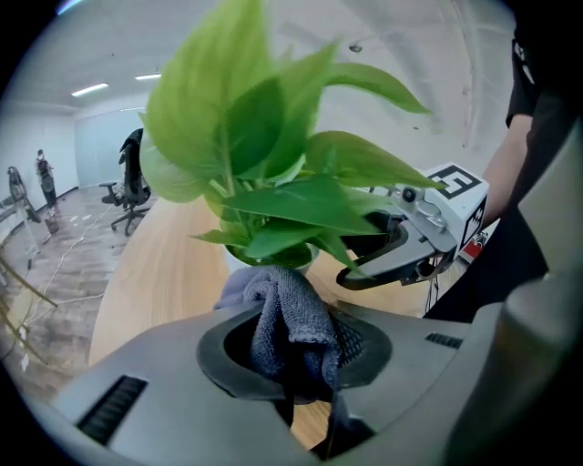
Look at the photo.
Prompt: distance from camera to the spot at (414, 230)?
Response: It's about 133 millimeters away.

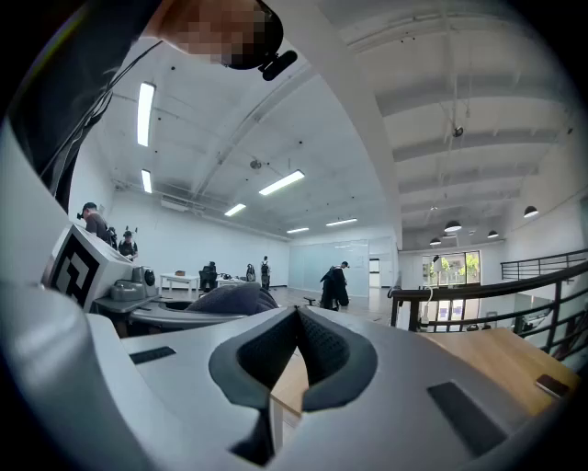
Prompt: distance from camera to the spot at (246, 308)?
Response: It's about 128 millimeters away.

